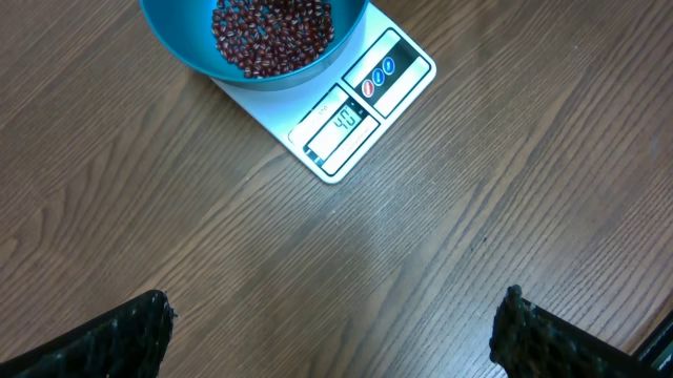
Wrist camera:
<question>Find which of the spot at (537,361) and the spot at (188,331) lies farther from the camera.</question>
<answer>The spot at (188,331).</answer>
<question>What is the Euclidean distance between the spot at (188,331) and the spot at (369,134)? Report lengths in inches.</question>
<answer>About 9.7 in.</answer>
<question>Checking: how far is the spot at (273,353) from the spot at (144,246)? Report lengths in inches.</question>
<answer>About 6.2 in.</answer>
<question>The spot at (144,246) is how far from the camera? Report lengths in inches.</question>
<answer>About 12.7 in.</answer>
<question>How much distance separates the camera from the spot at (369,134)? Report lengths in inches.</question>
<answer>About 12.3 in.</answer>
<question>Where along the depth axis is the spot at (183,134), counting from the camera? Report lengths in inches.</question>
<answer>About 13.0 in.</answer>
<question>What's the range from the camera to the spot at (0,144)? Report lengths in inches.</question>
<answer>About 13.1 in.</answer>
